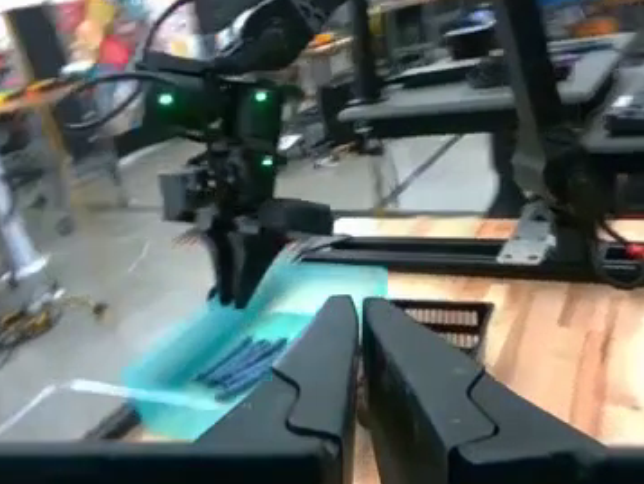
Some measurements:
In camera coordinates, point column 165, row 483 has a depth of 3.5 centimetres.
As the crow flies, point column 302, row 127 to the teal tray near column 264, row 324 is 448.7 centimetres.
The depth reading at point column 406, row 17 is 509.8 centimetres.
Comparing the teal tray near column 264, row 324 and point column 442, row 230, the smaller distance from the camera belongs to the teal tray near column 264, row 324.
